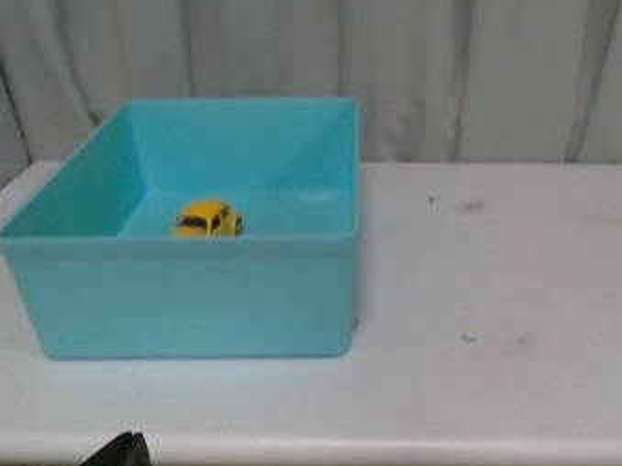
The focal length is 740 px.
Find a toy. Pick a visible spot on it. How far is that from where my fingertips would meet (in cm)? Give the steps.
Where the fingertips would meet: pixel (430, 438), depth ≈ 10.2 cm
Toy: pixel (206, 217), depth ≈ 63.0 cm
Ahead = object depth - fingertip depth = 63.0 - 10.2 = 52.8 cm
Right of the fingertips ≈ -14.6 cm
Down from the fingertips ≈ -7.9 cm
Distance = √(ahead² + right² + down²) = √(52.8² + (-14.6)² + (-7.9)²) = 55.3 cm
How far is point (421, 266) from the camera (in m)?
0.639
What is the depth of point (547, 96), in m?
0.738
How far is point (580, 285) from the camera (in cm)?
61.3
